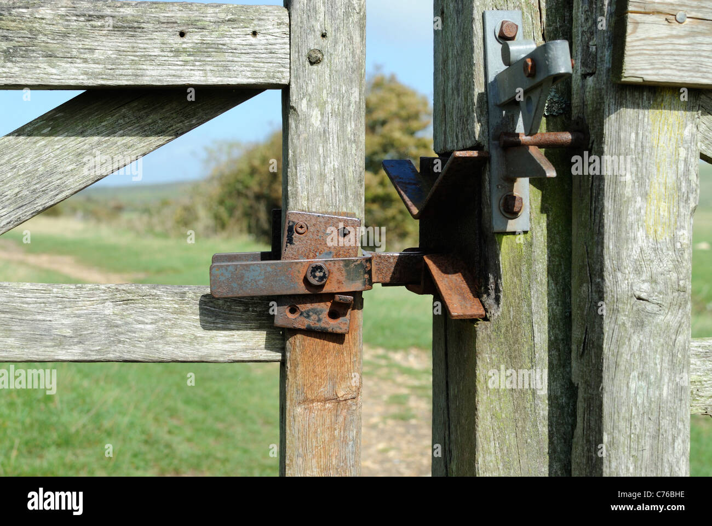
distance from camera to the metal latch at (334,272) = 0.85 m
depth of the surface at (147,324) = 0.86 m
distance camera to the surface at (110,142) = 0.85 m
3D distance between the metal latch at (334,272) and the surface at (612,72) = 0.30 m
